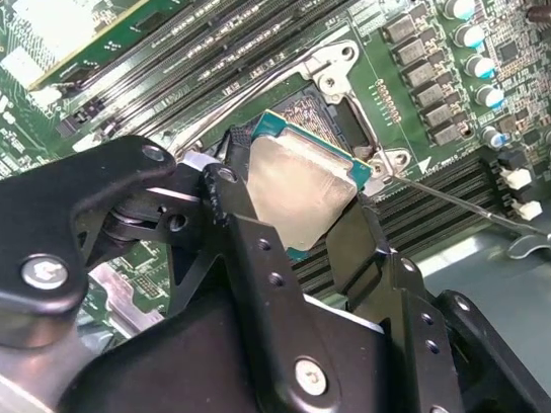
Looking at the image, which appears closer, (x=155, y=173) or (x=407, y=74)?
(x=155, y=173)

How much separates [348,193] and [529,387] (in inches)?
3.08

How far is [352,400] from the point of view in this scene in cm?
7.0

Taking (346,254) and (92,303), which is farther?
(92,303)

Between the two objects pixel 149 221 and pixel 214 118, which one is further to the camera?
pixel 214 118

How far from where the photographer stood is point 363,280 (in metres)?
0.12

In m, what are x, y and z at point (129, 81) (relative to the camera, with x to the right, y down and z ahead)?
(-0.060, -0.051, 0.163)

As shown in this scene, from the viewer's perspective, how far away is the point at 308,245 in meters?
0.16

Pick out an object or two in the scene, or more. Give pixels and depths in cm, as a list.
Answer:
- cpu [302,187]: 14.4 cm

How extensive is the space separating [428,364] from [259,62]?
0.13 meters

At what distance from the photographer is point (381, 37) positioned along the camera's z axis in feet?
0.53

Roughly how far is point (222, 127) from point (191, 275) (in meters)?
0.09

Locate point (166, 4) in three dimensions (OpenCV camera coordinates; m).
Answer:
(-0.037, -0.068, 0.134)

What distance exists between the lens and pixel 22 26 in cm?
15.4

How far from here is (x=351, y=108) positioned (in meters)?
0.17

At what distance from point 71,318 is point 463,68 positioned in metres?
0.17

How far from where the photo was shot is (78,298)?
0.06 meters

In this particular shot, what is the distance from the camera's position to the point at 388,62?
0.550 feet
